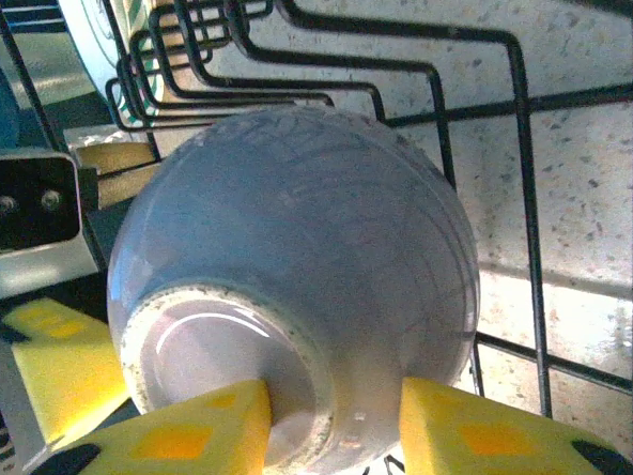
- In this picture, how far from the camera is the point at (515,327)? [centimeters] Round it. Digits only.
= 16
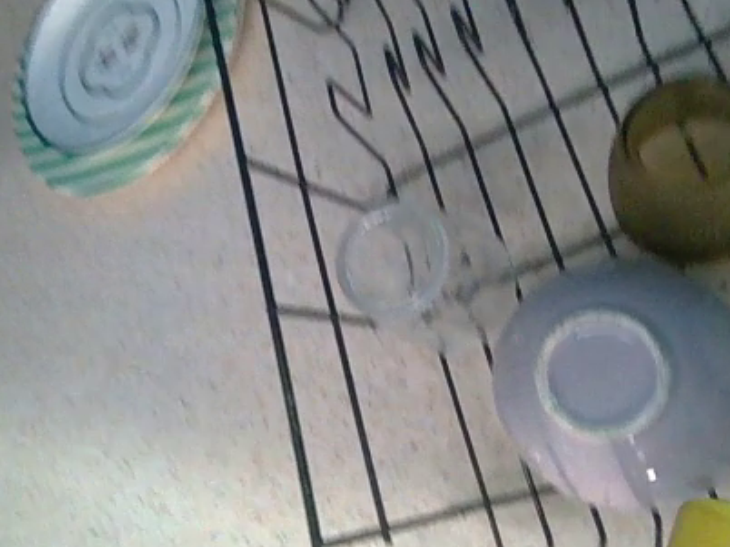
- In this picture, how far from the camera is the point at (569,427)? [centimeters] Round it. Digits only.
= 29
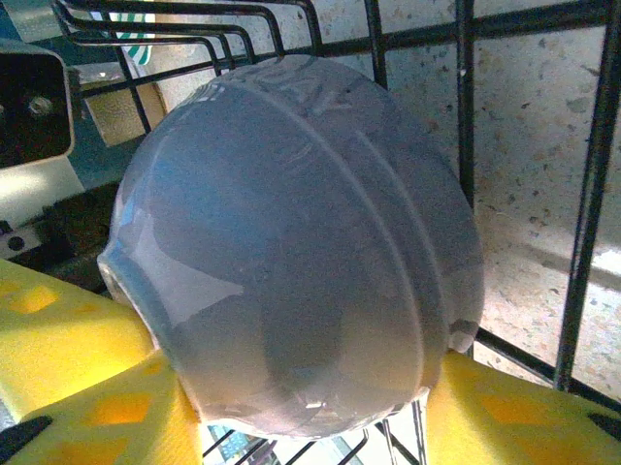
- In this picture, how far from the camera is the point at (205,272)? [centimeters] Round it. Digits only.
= 8
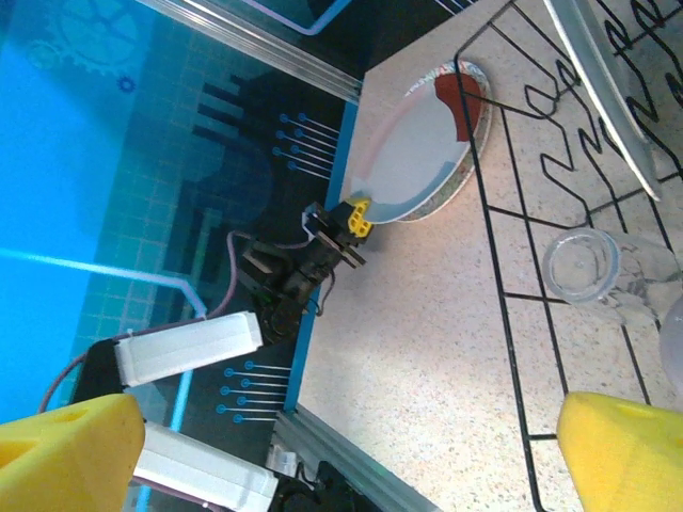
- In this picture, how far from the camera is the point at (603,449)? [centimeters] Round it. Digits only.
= 8
